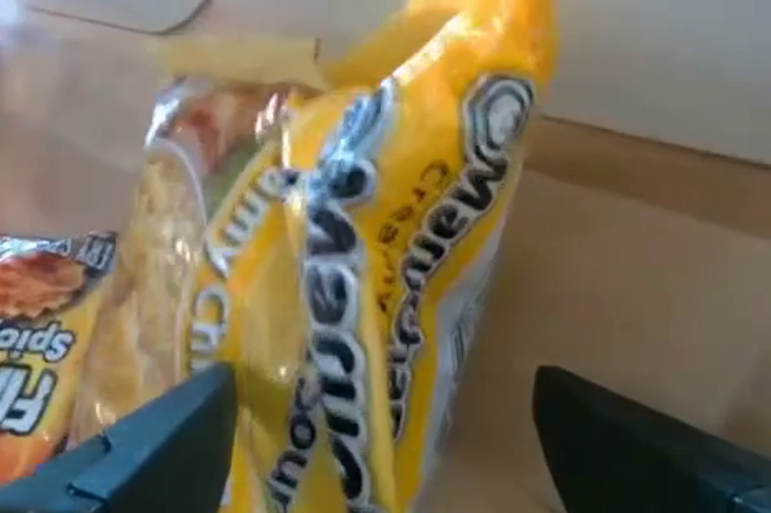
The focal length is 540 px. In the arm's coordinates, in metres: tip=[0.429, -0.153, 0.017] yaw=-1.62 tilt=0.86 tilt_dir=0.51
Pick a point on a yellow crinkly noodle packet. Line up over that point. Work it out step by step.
Yellow crinkly noodle packet: at (361, 298)
Going straight down, the gripper lands at: (389, 389)
Error right in the image ≈ 0.011 m (measured parallel to the ground, though from here the point appears left of the landing spot)
Error up in the image ≈ 0.009 m
Image right, in the arm's axes = (cos(yaw), sin(yaw)) = (cos(-1.62), sin(-1.62)) = (-0.049, -0.999)
Image up, in the arm's axes = (-sin(yaw), cos(yaw)) = (0.999, -0.049)
Move = error right · image right + error up · image up = 0.011 · (-0.049, -0.999) + 0.009 · (0.999, -0.049) = (0.008, -0.011) m
New position = tip + move = (0.429, -0.153) + (0.008, -0.011) = (0.437, -0.164) m
Length of the move = √(0.008² + (-0.011)²) = 0.014 m
Lined up to begin with (within 0.02 m)? 0.014 < 0.02, so yes
